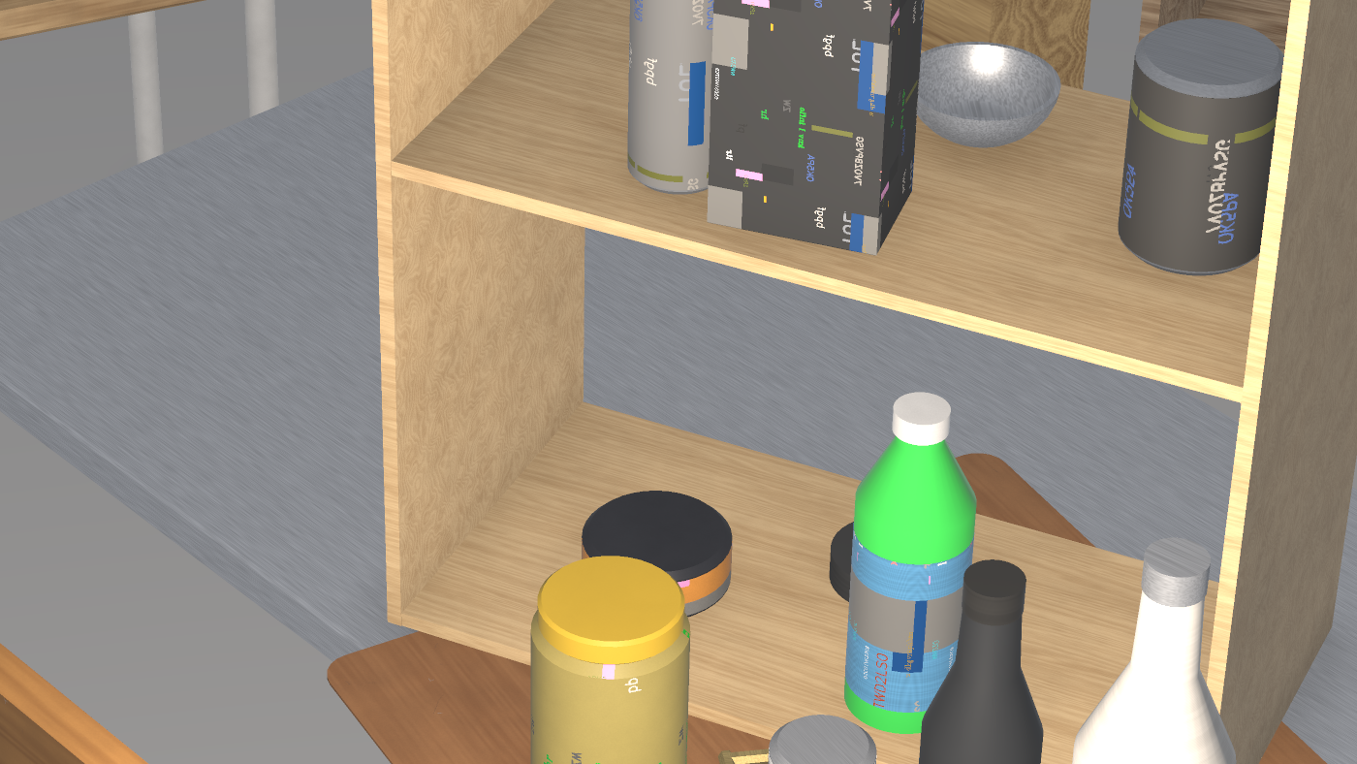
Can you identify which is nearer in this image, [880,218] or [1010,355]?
[880,218]

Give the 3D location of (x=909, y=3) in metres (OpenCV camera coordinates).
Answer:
(0.114, -0.186, 1.954)

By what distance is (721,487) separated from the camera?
7.667 feet

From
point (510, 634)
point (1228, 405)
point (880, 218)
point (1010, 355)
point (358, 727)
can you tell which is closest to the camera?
point (880, 218)

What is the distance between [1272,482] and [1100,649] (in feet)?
0.849

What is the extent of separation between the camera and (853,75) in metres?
1.944

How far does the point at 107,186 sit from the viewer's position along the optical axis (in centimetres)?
261.7

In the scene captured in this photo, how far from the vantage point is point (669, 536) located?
2.237m

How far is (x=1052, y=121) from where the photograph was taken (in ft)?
6.925

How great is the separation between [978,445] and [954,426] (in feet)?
0.079

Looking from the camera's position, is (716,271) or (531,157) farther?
(716,271)

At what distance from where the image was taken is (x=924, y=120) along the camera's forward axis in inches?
81.71

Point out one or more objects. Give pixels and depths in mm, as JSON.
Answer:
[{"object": "bowl", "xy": [985, 92], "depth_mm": 2120}, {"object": "hex key", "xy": [744, 757], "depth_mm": 2138}]

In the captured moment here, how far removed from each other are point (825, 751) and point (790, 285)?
0.640m

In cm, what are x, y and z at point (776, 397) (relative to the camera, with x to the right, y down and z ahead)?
(6.0, 1.0, 243.3)

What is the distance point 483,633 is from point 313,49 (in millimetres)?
2283

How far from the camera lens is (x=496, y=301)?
7.356 ft

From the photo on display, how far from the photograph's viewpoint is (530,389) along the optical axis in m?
2.323
